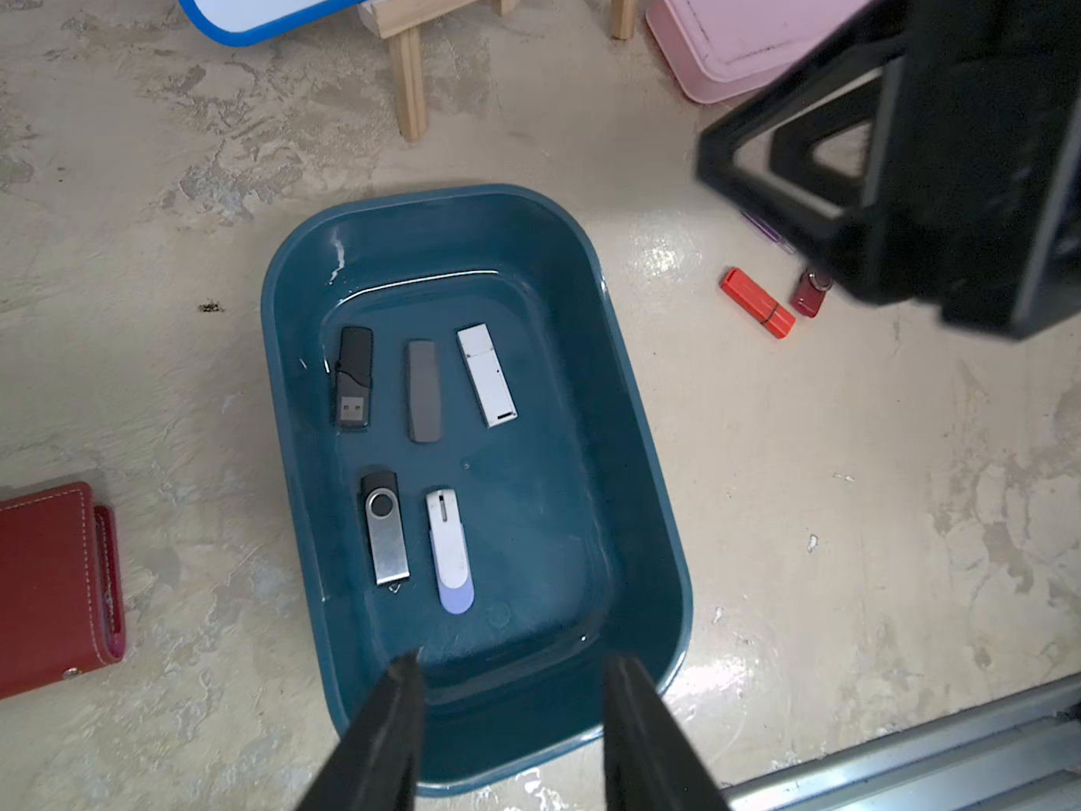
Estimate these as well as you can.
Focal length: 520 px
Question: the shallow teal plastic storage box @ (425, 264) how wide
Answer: 16.0 cm

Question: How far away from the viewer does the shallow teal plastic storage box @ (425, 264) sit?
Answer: 30.0 cm

